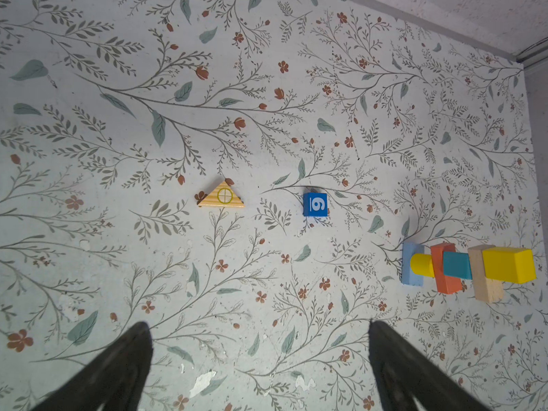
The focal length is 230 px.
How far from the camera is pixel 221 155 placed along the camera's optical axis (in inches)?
11.40

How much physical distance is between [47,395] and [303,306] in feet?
0.908

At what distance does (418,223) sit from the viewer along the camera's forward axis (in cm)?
39.9

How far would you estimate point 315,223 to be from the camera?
12.97 inches

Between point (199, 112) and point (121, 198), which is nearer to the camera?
point (121, 198)

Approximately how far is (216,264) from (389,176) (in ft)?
0.990

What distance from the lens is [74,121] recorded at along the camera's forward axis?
0.236m

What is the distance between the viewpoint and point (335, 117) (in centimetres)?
35.8

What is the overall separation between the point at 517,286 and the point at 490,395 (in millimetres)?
196

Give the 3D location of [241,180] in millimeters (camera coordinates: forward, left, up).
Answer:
(296, 44, 30)

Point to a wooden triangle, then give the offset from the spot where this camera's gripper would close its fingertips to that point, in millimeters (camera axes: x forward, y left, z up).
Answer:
[220,196], offset (176, 59, 60)

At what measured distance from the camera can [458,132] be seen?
458 millimetres

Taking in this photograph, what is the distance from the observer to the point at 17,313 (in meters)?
0.206

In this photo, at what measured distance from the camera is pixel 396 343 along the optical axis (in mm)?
81

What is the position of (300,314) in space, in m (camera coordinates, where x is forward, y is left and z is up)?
(0.309, -0.033, -0.135)

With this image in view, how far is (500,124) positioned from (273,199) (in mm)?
540

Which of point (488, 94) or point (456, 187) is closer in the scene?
point (456, 187)

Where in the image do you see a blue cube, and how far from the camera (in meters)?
(314, 204), 0.314 meters

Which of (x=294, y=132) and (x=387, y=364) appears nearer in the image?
(x=387, y=364)
